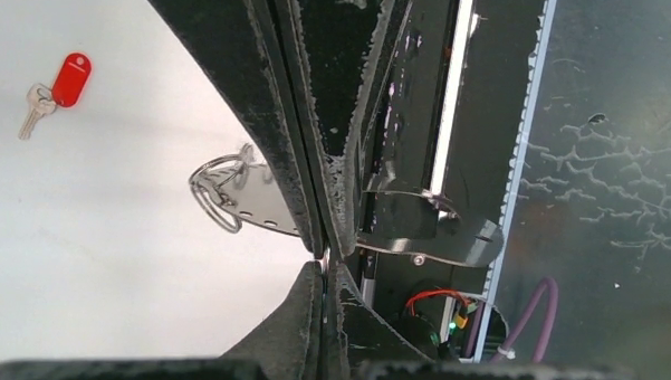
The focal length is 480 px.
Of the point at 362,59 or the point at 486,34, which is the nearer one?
the point at 362,59

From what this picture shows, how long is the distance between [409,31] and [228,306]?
11.99 inches

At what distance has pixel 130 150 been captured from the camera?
0.43m

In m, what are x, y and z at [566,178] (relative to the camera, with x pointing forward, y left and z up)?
(0.438, -0.210, 0.010)

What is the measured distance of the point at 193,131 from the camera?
1.406ft

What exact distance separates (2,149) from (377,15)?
467 mm

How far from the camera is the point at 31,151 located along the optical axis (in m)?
0.43

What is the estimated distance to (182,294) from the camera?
0.46 metres

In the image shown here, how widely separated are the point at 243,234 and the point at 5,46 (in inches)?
10.19

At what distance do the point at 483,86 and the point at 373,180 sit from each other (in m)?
0.12

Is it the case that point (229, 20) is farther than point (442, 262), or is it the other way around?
point (442, 262)

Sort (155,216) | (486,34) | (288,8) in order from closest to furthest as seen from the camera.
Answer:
(288,8) < (486,34) < (155,216)

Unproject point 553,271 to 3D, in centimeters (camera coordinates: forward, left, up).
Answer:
(45.8, -20.9, -7.8)

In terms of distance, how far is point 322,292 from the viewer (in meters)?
0.11

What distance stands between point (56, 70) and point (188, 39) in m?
0.41

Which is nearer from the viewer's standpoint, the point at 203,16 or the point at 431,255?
the point at 203,16

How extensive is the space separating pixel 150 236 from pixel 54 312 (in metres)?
0.13

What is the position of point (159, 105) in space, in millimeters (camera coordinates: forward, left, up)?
(423, 155, 74)

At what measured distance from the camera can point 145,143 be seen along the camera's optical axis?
0.43 metres

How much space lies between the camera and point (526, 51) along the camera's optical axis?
1.355 feet

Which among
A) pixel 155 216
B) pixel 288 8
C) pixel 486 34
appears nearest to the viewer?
pixel 288 8

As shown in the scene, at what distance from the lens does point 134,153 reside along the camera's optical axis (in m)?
0.43

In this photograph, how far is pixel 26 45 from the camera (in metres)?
0.41
